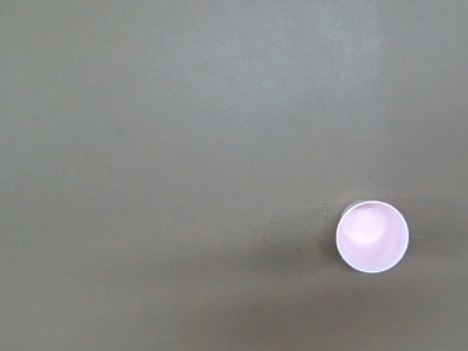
1. How far does the pink cup at (373,232) lie from the point of view of this shot?
1. 85 mm
2. 163 mm
3. 311 mm
4. 593 mm
4. 593 mm
2. will need to grip the pink cup at (373,232), how wide is it
1. 38 mm
2. 8 mm
3. 18 mm
4. 81 mm
4. 81 mm
